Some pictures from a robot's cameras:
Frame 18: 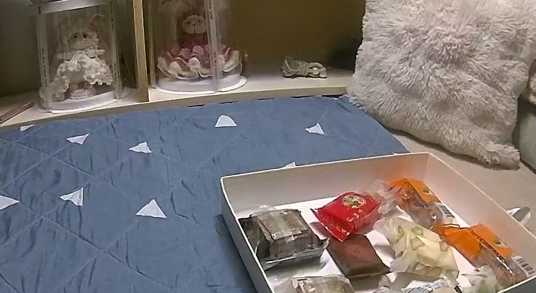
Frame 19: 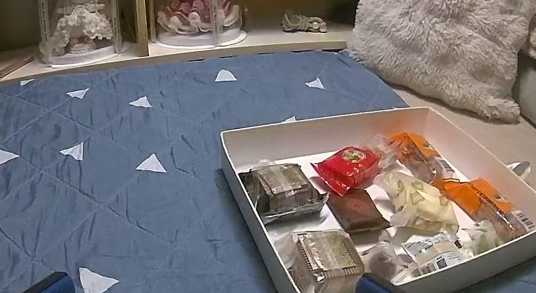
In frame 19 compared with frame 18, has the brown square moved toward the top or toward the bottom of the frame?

toward the top

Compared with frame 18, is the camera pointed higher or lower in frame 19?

lower

